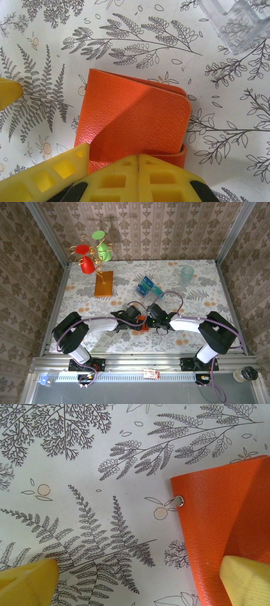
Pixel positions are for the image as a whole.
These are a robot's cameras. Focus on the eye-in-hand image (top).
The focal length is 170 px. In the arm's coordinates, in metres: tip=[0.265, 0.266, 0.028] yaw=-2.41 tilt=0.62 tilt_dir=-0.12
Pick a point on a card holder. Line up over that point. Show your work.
Card holder: pixel (135, 118)
Where the gripper would land: (149, 154)
Offset right in the image: about -0.003 m
Offset up in the image: about 0.025 m
Image right, in the arm's axes = (cos(yaw), sin(yaw)) = (cos(-2.41), sin(-2.41)) = (-0.744, -0.668)
Image up, in the arm's axes = (-sin(yaw), cos(yaw)) = (0.668, -0.744)
Move = offset right * image right + offset up * image up = -0.003 * (-0.744, -0.668) + 0.025 * (0.668, -0.744) = (0.019, -0.017) m
Goal = tip + move = (0.265, 0.266) + (0.019, -0.017) = (0.284, 0.249) m
Length of the move = sqrt(0.019^2 + (-0.017)^2) = 0.025 m
Lined up before moving (within 0.02 m)? 0.025 >= 0.02, so no
